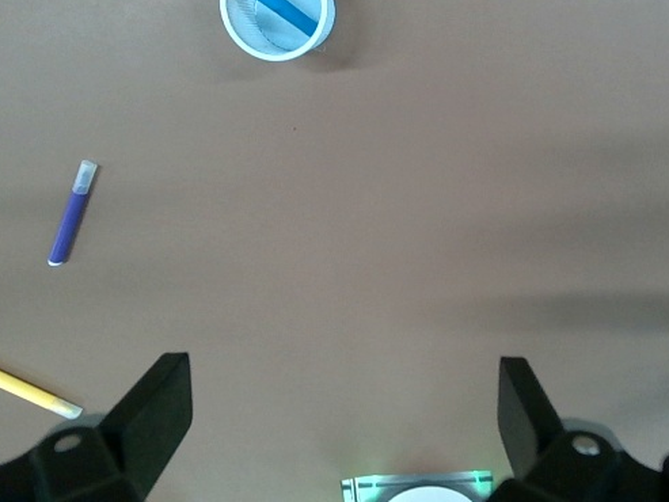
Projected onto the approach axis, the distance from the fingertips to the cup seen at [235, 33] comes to 30.6 centimetres.
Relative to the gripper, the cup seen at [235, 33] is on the left.
